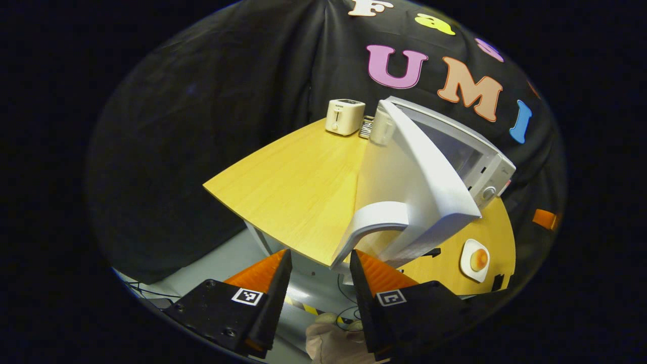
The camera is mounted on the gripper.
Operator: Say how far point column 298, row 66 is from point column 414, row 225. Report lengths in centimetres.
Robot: About 92.0 cm
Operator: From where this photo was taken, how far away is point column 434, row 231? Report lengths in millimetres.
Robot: About 76 mm
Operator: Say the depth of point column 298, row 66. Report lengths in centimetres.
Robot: About 61.9 cm
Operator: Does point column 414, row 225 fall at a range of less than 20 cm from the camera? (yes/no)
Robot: Yes
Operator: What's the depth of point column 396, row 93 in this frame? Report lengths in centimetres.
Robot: About 62.1 cm
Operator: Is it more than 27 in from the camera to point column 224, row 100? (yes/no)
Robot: No
